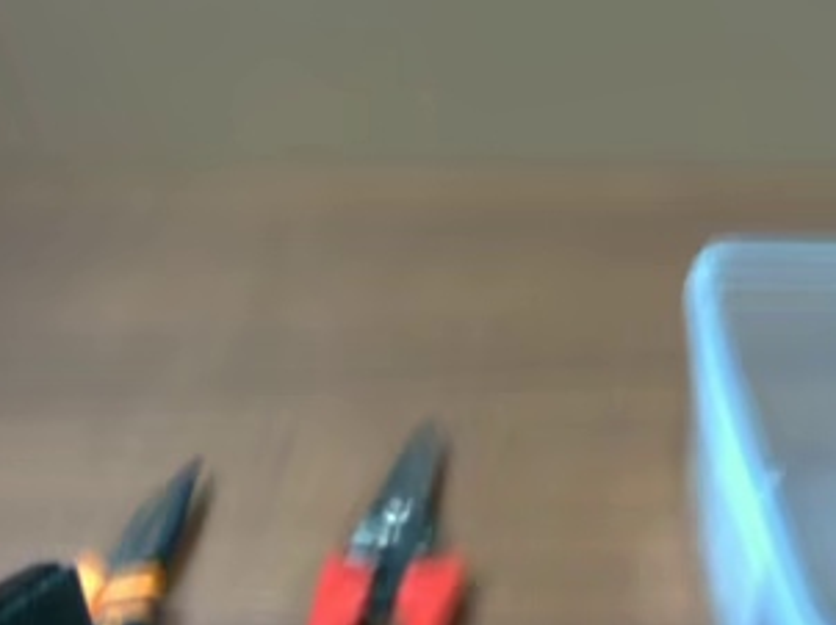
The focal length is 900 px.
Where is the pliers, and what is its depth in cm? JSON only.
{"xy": [388, 576], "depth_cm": 31.7}
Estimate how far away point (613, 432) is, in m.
0.392
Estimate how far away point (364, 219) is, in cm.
55.8
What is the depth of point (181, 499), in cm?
34.8
